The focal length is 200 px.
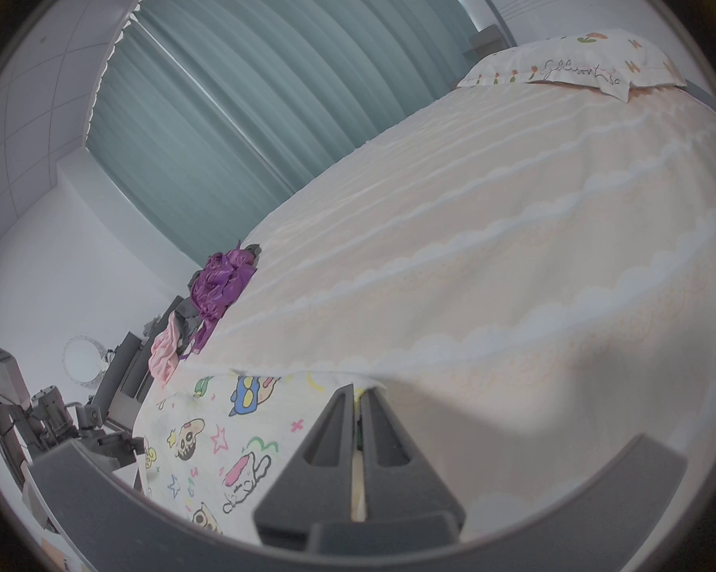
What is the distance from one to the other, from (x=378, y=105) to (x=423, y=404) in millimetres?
1460

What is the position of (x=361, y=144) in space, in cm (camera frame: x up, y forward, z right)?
(92.3, 117.1, 2.6)

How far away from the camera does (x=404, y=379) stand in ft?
0.34

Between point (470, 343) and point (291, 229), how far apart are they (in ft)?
1.59

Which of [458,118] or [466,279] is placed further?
[458,118]

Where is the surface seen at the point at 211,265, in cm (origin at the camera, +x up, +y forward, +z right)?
(6.1, 55.0, -45.5)

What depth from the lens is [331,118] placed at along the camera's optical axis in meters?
1.06

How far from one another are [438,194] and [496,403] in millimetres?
192

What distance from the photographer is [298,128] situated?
1.10 metres

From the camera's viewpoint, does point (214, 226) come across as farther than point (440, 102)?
Yes

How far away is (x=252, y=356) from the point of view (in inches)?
8.48

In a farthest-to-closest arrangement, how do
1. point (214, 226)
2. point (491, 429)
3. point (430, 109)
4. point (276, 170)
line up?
point (214, 226), point (276, 170), point (430, 109), point (491, 429)

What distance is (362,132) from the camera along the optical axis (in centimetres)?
111.2

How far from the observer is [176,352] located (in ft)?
1.55

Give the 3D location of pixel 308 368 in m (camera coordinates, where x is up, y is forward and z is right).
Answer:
(-0.066, 0.153, -0.039)

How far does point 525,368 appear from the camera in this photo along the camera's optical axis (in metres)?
0.07

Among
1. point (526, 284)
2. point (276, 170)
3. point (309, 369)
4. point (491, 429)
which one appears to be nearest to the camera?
point (491, 429)

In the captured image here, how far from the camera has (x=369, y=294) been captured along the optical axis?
0.542 feet

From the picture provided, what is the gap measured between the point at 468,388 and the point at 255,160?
5.642 ft

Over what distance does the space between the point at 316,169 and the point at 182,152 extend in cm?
119.3

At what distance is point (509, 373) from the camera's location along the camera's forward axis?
75 millimetres

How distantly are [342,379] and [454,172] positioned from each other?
24.0 centimetres
